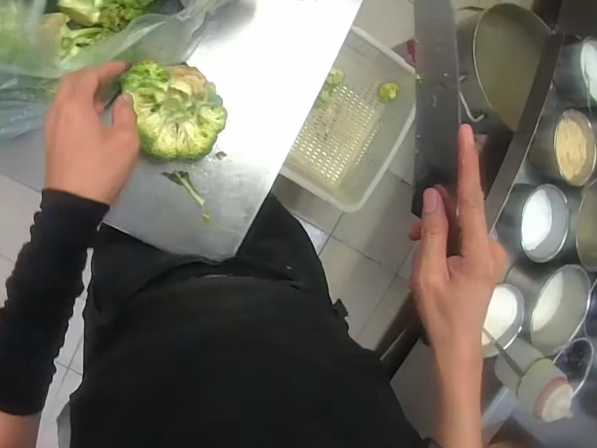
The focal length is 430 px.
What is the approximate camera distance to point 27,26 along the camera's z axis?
28.2cm

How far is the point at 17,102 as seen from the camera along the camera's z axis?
1.173 ft

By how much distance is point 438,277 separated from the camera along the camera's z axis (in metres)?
0.320

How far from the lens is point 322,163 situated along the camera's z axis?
3.663 ft

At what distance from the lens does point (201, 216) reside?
53.6 cm

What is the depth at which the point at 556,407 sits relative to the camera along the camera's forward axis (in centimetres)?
51.7

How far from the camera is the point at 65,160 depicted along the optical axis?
29.0 centimetres

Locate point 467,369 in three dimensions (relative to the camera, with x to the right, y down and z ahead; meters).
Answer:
(0.152, 0.117, 0.337)

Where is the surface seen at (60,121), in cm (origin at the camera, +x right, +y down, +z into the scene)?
(-18.1, -8.6, 29.4)

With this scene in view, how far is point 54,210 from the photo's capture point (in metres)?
0.287

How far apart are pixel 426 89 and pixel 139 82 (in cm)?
30.0

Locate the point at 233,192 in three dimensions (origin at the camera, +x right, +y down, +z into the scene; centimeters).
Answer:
(-8.1, -4.0, 54.3)

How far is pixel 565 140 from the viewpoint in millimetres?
647
